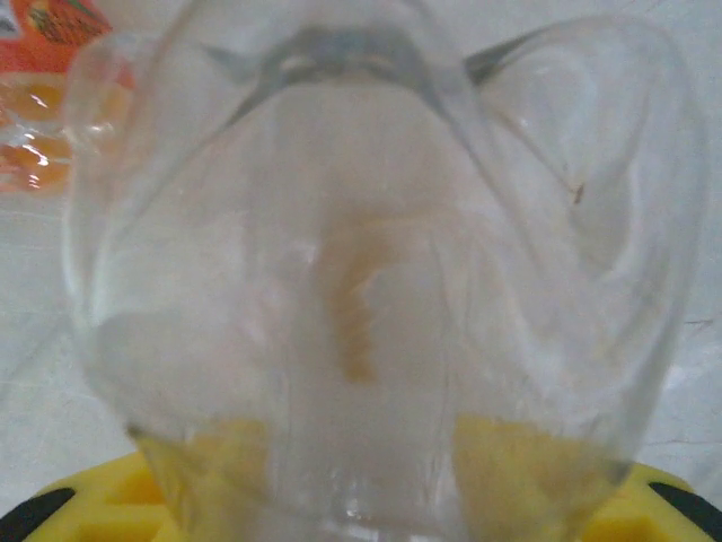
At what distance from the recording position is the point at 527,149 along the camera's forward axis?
0.442ft

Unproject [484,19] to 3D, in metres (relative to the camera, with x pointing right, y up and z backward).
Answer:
(0.039, 0.077, -0.133)

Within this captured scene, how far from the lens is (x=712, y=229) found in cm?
13.7

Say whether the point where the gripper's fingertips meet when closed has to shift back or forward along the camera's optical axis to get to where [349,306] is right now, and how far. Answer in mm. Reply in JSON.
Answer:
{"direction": "forward", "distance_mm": 47}

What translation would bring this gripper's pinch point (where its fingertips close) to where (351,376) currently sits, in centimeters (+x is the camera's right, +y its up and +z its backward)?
(-0.2, 0.3, -4.6)

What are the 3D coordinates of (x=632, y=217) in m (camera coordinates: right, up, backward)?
(0.085, 0.017, -0.134)

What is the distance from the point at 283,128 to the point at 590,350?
11.9cm

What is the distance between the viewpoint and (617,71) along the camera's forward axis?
0.132 meters

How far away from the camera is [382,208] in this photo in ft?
0.453

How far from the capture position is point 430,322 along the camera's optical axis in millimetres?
140

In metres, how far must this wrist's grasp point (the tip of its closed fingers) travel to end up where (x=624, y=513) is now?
0.050

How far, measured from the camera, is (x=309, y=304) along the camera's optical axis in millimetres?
140

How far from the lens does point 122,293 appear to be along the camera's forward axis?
0.459ft

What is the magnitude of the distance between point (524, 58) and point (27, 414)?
19.5cm

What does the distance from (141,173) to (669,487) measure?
0.487 feet

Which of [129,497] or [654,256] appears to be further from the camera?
[654,256]

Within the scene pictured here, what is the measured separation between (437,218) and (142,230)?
0.093 meters

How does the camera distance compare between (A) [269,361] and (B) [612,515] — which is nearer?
(B) [612,515]

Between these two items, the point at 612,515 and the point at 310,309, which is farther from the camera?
the point at 310,309

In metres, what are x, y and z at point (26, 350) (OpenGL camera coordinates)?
(-0.108, -0.026, -0.144)

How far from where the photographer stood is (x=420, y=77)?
13.5 centimetres

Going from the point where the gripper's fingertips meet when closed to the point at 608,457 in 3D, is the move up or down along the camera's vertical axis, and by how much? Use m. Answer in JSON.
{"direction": "down", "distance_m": 0.023}

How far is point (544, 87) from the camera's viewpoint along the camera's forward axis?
0.132 metres

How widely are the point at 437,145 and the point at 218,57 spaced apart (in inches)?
2.85

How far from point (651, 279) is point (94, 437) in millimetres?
187
